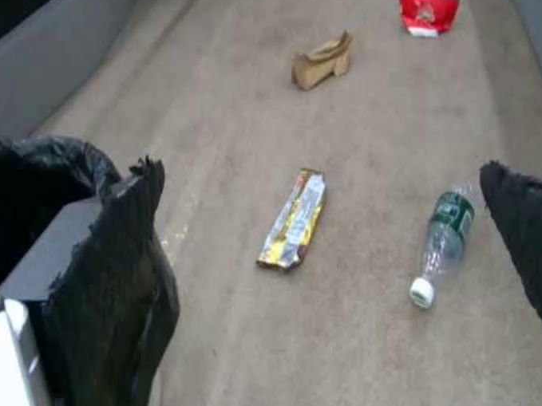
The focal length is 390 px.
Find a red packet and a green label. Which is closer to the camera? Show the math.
Red packet: at (428, 9), depth ≈ 106.3 cm
Green label: at (455, 211), depth ≈ 58.8 cm
Depths: 58.8 < 106.3
Closer: green label
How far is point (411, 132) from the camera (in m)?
0.829
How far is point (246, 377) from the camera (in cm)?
53.9
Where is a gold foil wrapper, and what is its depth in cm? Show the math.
Location: (290, 237)
Edge pixels: (276, 267), (317, 172)
Size in the image = √((317 − 276)² + (267 − 172)²) = 103 px
Actual size ≈ 18.3 cm
Depth = focal length × actual size ÷ size in the image = 390 × 18.3 ÷ 103 = 69.3 cm
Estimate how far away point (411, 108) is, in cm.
88.1
